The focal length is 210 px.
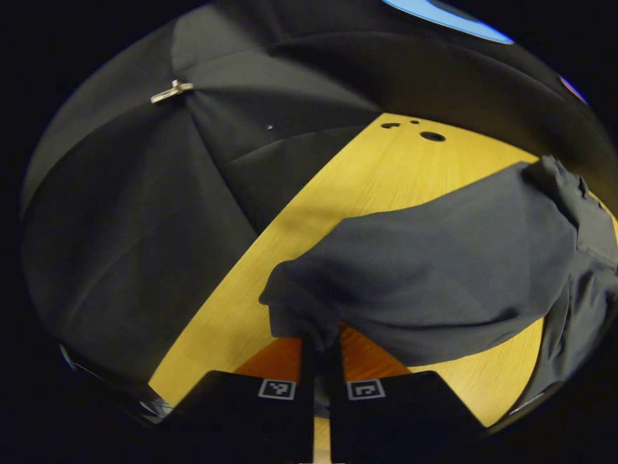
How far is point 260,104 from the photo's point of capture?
367mm

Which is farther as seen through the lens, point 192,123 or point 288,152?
point 288,152

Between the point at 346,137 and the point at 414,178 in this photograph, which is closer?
the point at 414,178

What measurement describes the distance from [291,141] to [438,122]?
1.183ft

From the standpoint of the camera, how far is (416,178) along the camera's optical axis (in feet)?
0.782

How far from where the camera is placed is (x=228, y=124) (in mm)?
382

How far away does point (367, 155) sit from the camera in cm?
29.3

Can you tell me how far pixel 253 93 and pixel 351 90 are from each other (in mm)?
219

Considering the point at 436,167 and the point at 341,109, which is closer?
the point at 436,167

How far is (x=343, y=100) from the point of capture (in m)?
0.380

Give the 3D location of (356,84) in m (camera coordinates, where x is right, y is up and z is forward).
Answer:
(0.097, 0.378, 0.342)

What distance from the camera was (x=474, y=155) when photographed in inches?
10.15

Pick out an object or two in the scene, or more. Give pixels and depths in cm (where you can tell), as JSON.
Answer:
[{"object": "shirt", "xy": [588, 257]}, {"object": "sleeve", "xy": [427, 271]}, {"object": "wooden worktop", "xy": [362, 187], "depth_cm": 24.1}]

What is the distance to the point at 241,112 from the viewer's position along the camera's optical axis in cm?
37.0

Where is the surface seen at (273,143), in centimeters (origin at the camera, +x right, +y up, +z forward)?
(-8.8, 23.8, 44.4)

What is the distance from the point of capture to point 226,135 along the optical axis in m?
0.398

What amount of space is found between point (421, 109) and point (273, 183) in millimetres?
422

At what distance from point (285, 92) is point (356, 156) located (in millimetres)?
260
